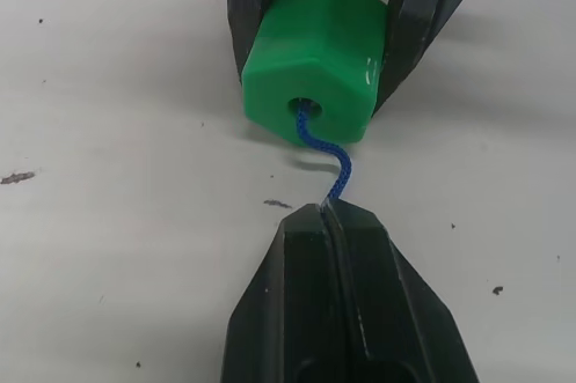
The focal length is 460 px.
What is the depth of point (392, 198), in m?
0.107
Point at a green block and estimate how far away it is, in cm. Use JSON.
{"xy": [318, 51], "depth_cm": 8.8}
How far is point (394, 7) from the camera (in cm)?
10.1
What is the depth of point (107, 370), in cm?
8.5
